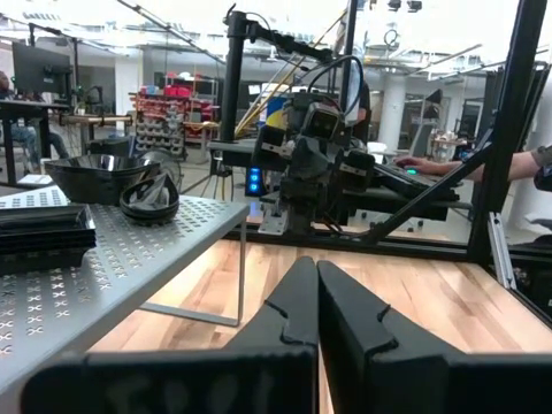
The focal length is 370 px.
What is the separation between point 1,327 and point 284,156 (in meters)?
0.613

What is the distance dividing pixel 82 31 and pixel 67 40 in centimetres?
21.1

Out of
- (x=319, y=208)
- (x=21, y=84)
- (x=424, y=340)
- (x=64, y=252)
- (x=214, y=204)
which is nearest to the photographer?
(x=424, y=340)

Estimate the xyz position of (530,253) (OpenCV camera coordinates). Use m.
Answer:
(0.571, 0.105, 0.812)

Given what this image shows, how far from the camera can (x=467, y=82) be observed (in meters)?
4.067

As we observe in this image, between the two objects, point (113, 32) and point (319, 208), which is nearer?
point (319, 208)

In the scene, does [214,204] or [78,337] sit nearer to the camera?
[78,337]

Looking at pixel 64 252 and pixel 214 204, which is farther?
pixel 214 204

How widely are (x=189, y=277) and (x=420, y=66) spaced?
13.819 feet

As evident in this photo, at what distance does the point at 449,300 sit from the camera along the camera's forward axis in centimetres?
62.3

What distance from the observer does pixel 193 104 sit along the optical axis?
4.104 m

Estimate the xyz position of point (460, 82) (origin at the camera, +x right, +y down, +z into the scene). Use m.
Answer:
(2.065, -1.396, 4.096)

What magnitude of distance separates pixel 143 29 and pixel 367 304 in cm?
483.7

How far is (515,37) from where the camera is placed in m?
0.710

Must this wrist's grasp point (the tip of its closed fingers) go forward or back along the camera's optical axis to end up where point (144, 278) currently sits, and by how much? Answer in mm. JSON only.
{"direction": "forward", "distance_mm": 134}

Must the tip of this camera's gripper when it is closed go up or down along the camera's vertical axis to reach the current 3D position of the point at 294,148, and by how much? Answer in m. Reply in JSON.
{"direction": "up", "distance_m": 0.131}

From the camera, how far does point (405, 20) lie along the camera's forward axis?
4.021m

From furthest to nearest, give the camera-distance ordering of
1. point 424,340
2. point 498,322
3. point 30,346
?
point 498,322 → point 30,346 → point 424,340

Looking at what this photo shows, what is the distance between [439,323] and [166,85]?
4294 millimetres

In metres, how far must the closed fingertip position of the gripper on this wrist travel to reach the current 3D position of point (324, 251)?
0.744

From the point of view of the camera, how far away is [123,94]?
444.6 cm

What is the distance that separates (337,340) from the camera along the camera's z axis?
0.257ft

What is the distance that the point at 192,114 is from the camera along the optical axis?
4108mm

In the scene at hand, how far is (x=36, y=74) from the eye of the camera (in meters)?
3.632

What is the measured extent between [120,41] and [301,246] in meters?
4.338

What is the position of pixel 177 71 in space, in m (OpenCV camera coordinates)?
(-1.144, -1.573, 4.369)

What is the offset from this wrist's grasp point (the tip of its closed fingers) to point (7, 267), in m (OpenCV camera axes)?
(-0.180, 0.018, 0.124)
